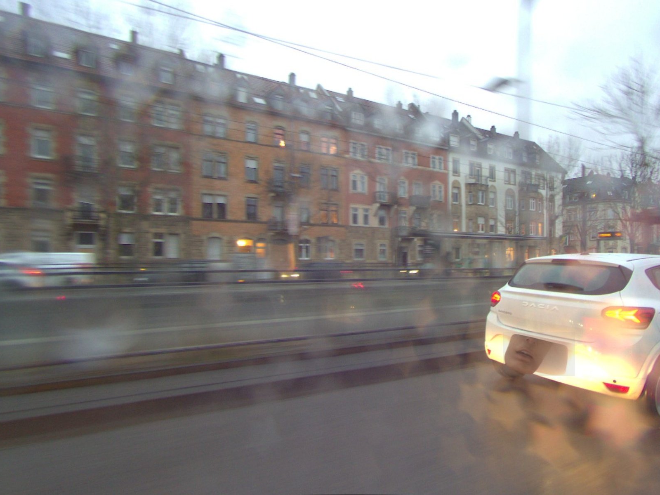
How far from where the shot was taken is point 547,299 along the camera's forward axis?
129 inches

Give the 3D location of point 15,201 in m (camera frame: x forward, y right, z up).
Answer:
(30.04, -22.05, 3.10)

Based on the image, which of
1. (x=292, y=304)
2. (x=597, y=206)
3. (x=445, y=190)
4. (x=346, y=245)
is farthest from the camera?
(x=597, y=206)

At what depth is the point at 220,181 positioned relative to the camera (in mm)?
36838

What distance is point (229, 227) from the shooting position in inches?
1464

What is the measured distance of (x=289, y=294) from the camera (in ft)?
16.7

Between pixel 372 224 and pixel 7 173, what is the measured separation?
31040 mm

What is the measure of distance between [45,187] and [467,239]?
146ft

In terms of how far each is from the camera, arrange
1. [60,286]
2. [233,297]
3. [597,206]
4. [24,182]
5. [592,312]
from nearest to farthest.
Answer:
1. [592,312]
2. [233,297]
3. [60,286]
4. [24,182]
5. [597,206]

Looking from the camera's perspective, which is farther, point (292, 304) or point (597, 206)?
point (597, 206)

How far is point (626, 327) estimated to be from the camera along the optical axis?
10.3ft

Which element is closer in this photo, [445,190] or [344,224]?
[344,224]

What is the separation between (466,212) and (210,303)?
1997 inches

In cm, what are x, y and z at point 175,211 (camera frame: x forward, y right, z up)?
(3526, -1300, 291)

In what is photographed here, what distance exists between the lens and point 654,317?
336 centimetres

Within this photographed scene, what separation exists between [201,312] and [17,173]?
109 feet

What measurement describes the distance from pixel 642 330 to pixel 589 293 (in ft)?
1.84

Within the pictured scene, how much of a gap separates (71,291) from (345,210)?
31.2m

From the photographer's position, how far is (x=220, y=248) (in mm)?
36890

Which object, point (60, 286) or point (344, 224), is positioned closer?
point (60, 286)

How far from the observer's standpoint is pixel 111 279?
15013 mm

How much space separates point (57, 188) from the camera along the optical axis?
31.2 m

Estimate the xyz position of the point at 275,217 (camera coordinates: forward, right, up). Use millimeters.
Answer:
(38247, -4993, 2693)
